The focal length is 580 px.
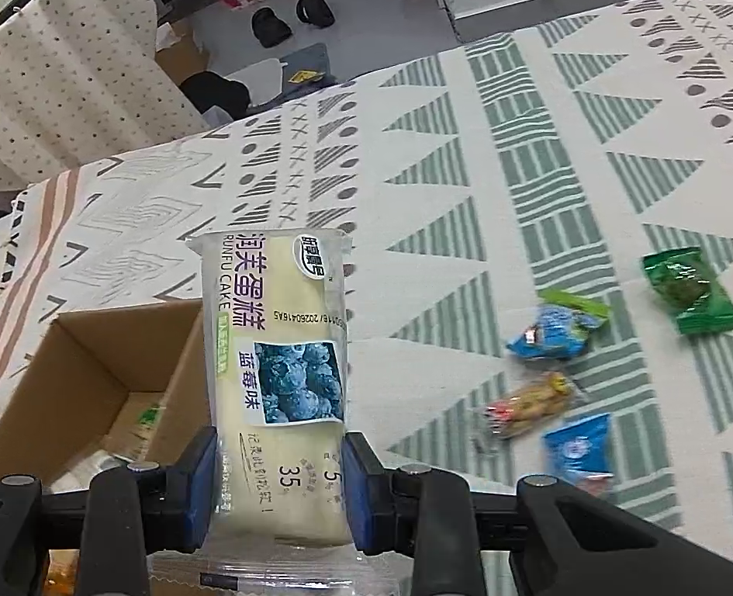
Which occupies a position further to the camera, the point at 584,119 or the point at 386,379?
the point at 584,119

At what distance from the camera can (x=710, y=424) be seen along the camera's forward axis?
0.877 ft

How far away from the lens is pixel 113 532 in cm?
6.9

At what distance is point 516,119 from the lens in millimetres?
493

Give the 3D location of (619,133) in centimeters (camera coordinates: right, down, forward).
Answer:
(21.0, -13.2, 42.9)

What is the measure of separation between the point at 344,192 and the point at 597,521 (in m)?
0.451

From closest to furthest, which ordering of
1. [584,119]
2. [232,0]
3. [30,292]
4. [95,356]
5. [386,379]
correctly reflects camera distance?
[386,379]
[95,356]
[584,119]
[30,292]
[232,0]

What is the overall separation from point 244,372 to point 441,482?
0.207 feet

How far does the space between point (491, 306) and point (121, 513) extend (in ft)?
1.061

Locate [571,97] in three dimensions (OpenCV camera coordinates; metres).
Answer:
(0.188, -0.177, 0.476)

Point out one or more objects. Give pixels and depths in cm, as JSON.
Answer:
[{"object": "small orange-red pack", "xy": [526, 400], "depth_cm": 30.4}, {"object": "blue packet", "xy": [580, 451], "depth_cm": 26.4}, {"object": "blue-green wrapper", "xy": [557, 330], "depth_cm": 31.8}, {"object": "blueberry cake bar", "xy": [278, 365], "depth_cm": 14.1}, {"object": "green candy", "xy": [689, 292], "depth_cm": 29.1}]

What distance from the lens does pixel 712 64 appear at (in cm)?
42.8

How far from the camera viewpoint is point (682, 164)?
38.4cm

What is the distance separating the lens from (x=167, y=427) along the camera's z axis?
0.273 metres

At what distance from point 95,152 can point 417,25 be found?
1.176 m

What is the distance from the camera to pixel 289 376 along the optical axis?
140 mm

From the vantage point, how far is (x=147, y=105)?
0.919m

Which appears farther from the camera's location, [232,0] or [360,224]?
[232,0]
